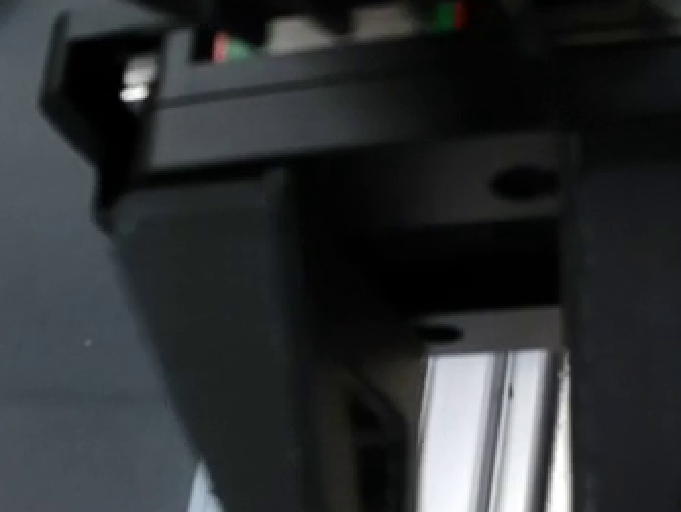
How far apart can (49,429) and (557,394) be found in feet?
0.691

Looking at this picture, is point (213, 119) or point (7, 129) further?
point (7, 129)

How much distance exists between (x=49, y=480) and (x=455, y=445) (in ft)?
0.560

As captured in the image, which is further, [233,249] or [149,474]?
[149,474]

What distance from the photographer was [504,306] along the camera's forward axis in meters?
0.146

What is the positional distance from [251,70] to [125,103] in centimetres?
2.5

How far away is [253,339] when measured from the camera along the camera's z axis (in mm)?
108

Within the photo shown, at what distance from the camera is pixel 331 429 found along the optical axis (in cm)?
11.1

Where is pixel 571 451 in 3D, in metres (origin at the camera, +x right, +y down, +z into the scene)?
(0.022, 0.019, 0.098)

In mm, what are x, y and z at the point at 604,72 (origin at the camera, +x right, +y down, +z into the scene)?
(27, -19, 104)

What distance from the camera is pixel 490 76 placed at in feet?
0.353

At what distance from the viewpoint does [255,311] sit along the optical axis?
10.8 centimetres

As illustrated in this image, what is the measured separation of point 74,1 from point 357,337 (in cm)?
49.3

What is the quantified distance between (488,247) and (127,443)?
286 mm

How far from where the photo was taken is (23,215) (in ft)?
1.623

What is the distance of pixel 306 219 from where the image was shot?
0.113 m

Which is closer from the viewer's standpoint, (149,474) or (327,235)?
(327,235)

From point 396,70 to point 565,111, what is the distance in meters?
0.019

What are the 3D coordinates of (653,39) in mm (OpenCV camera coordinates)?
(33, -23, 107)

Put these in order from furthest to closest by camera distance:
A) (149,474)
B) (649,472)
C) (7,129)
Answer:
(7,129)
(149,474)
(649,472)

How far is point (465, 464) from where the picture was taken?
336 millimetres

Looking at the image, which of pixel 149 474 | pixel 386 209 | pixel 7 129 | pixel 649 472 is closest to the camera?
pixel 649 472

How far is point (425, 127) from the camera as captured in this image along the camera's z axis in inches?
4.21
